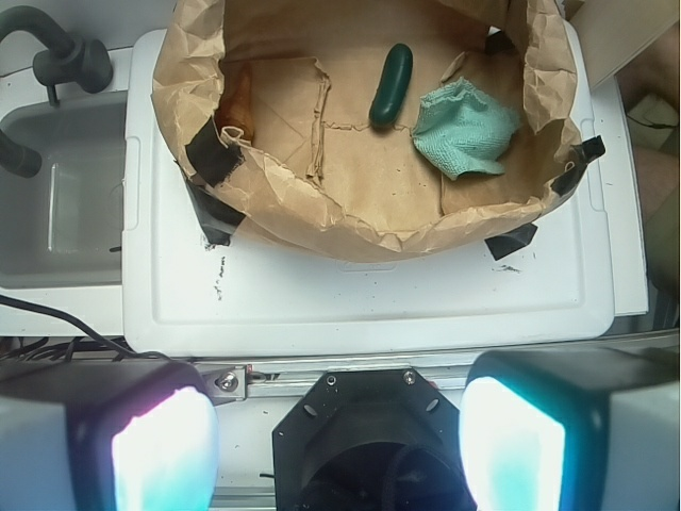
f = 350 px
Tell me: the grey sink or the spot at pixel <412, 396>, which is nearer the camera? Of the grey sink and the spot at pixel <412, 396>, the lower depth value goes to the spot at pixel <412, 396>.
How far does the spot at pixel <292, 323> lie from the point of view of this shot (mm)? Relative to the camera, the spot at pixel <292, 323> sits at a depth of 284 millimeters.
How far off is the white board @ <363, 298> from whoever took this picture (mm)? The range from the camera to the white board @ <363, 298> is 284 millimeters.
